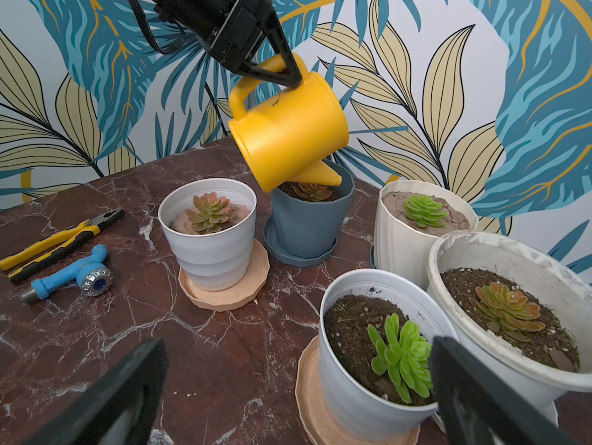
the green succulent at <402, 357> left/right of gripper ... right
closer object to fingertips the reddish succulent at <310, 192> vs the yellow watering can at <289, 127> ... the yellow watering can
the blue-grey pot at <310, 223> lateral displacement ... 0.7 in to the right
